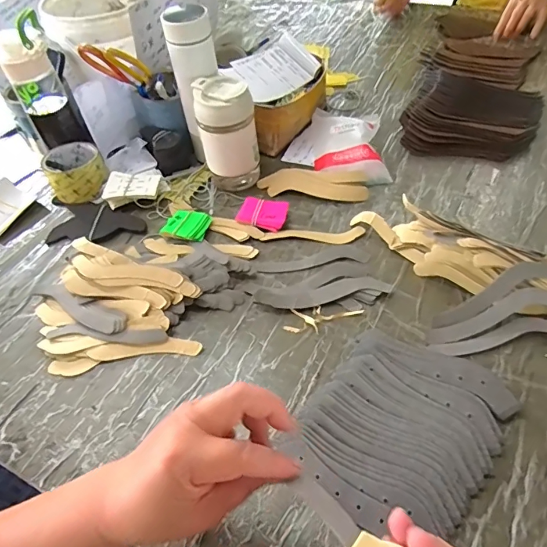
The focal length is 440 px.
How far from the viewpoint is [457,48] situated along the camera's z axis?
2.907ft

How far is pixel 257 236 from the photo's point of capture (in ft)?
2.030

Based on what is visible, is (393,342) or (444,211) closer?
(393,342)

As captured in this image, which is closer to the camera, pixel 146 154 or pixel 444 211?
pixel 444 211

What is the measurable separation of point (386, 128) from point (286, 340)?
45.9 centimetres

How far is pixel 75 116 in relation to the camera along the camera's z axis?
684 mm

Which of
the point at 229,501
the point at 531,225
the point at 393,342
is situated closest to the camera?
the point at 229,501

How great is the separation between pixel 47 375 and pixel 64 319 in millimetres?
74

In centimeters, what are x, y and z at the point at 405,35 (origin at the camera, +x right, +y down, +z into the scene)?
(29.0, -52.5, 95.7)

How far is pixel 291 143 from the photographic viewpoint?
0.761 m

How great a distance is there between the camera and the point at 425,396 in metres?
0.441

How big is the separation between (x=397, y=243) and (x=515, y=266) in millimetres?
143

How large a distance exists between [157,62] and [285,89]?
22.5 cm

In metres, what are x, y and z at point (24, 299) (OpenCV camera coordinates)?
(-0.333, 0.035, 0.587)

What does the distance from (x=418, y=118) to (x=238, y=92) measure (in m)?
0.309

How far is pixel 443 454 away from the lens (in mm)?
400

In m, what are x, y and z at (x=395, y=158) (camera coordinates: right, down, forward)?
(0.198, -0.186, 0.706)

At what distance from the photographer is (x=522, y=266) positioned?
491mm

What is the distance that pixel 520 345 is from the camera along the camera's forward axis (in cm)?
48.2

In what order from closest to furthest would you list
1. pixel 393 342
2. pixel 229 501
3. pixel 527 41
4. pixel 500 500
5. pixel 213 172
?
pixel 229 501, pixel 500 500, pixel 393 342, pixel 213 172, pixel 527 41

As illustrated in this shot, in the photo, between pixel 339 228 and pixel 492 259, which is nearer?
pixel 492 259

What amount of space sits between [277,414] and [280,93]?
600 mm

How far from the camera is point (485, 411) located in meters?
0.427
